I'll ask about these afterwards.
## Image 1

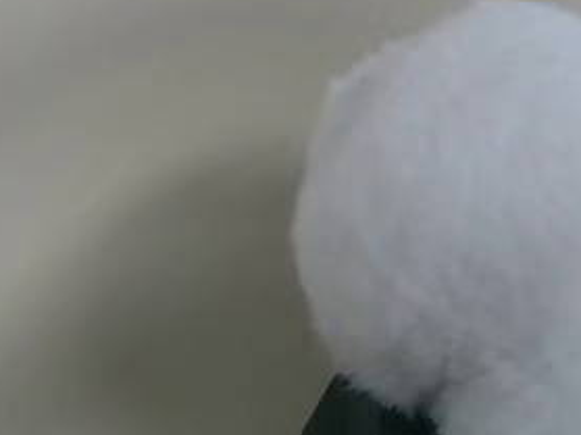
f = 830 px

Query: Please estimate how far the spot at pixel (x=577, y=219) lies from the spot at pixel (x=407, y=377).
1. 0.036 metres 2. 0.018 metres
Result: 2.
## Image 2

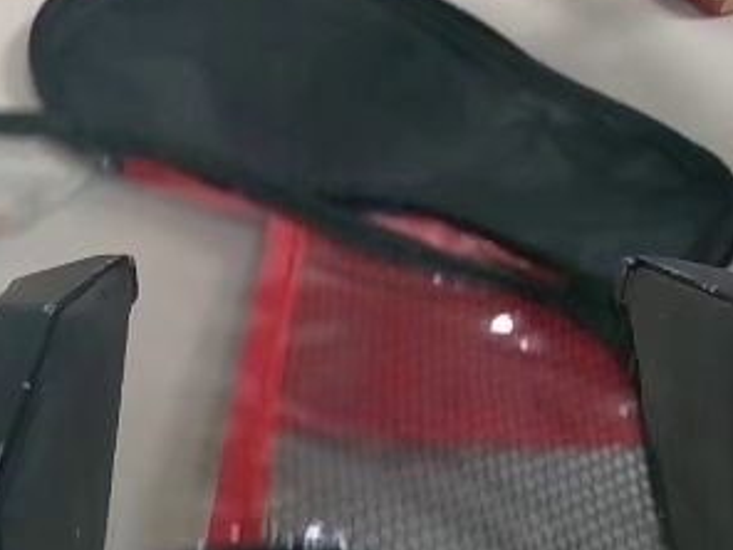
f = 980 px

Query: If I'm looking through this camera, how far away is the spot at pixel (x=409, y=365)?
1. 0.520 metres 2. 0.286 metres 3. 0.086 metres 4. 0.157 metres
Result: 2.
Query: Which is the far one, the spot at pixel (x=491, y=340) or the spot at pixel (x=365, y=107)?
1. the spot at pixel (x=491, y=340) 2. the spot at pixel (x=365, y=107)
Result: 2.
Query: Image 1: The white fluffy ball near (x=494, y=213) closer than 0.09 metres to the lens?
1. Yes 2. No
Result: 1.
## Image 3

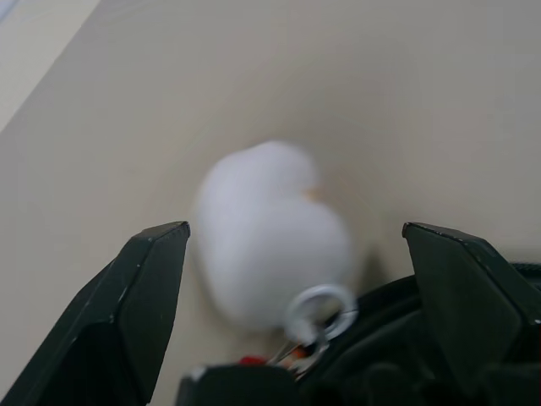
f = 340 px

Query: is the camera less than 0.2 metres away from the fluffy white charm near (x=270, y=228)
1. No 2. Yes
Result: 2.
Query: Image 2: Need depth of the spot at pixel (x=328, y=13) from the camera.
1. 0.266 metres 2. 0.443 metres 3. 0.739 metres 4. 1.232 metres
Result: 2.
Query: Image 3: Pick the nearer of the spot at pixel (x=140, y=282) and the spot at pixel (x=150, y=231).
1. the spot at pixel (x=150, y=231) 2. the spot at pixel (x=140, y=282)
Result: 2.
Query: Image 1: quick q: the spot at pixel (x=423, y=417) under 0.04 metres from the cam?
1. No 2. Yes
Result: 1.
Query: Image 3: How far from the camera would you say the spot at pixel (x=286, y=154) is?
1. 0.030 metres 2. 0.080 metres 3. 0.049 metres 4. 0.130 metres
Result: 4.
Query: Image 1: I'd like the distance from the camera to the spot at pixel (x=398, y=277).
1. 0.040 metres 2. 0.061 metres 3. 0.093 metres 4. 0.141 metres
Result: 2.
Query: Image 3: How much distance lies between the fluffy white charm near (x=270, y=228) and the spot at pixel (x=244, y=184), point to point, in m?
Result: 0.022 metres
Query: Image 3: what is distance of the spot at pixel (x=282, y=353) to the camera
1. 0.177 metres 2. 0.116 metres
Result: 2.
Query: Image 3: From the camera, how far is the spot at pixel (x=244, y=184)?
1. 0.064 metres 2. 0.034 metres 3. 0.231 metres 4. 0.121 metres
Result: 4.
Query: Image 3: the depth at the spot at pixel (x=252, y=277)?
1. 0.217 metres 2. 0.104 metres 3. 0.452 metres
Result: 2.
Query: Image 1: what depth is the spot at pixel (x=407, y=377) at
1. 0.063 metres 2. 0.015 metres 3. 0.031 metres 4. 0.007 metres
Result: 1.
